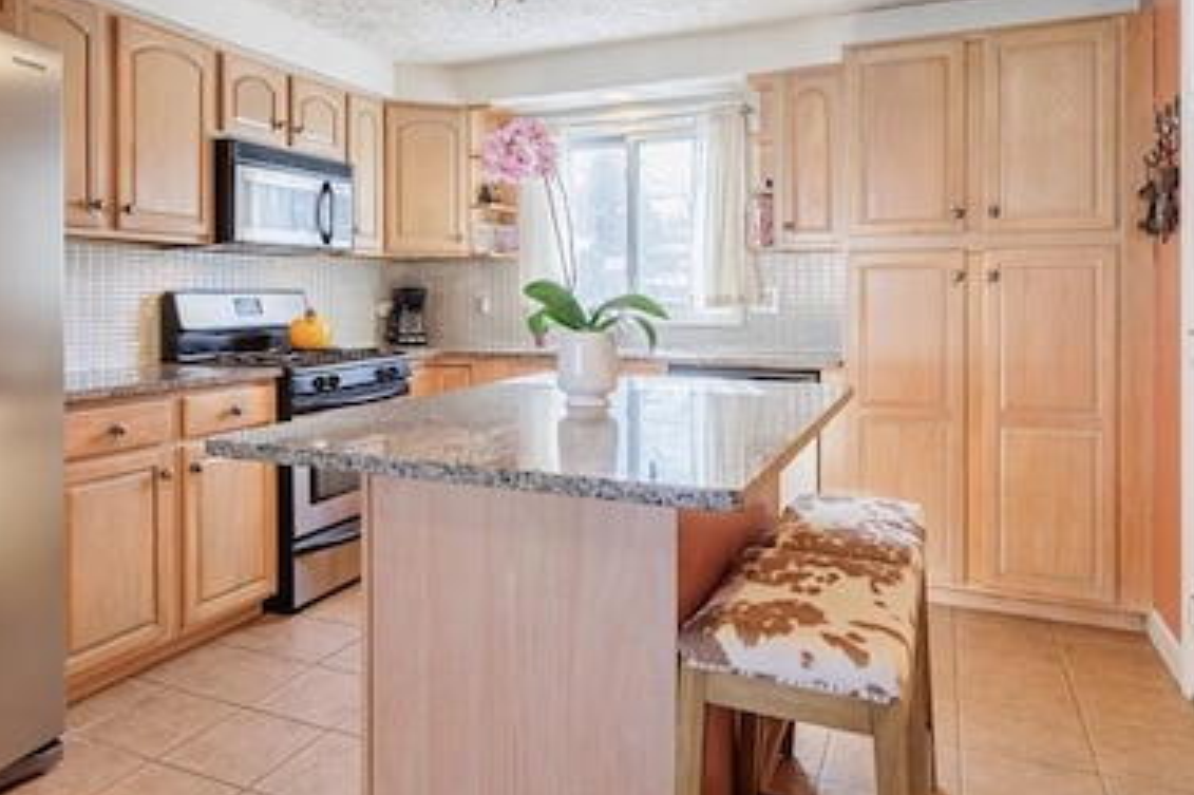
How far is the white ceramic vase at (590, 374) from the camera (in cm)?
185.2
